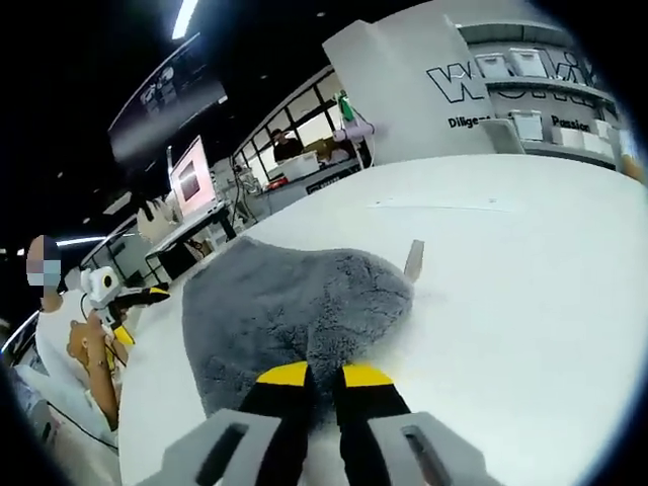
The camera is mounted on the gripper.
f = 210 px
[INFO] the small tag at <412, 260> depth from viewpoint: 8 in.
[INFO] farther from viewpoint the spot at pixel <491, 313> vs the spot at pixel <405, 153>: The spot at pixel <405, 153>.
[INFO] depth reading for the spot at pixel <375, 104>: 80 in.
[INFO] dist the spot at pixel <491, 313> to the spot at pixel <391, 337>: 3 in.
[INFO] the spot at pixel <482, 375> z-depth: 3 in.
[INFO] line length the spot at pixel <375, 104> to the small tag at <412, 260>: 105 in.
